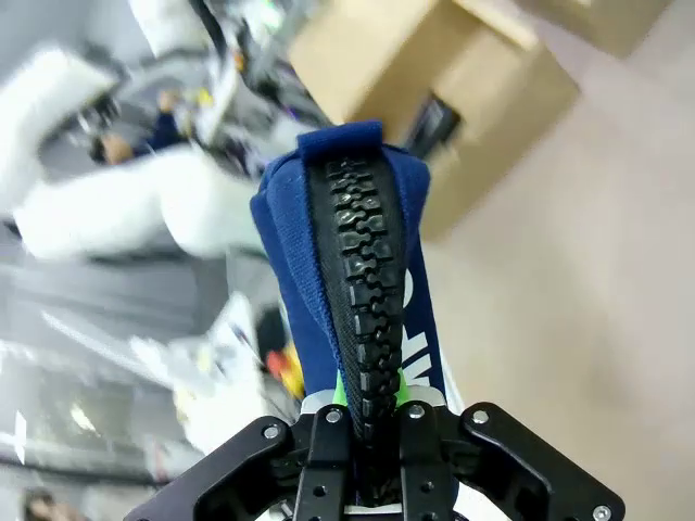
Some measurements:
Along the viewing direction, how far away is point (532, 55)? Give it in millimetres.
About 276 mm from the camera.
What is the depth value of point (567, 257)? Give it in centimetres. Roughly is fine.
Its depth is about 31 cm.
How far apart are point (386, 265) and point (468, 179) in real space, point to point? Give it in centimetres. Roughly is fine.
31 cm
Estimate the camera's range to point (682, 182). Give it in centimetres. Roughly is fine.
Its depth is about 23 cm.
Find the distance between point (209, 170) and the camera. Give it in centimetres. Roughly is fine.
55 cm.
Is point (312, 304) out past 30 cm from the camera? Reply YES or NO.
NO
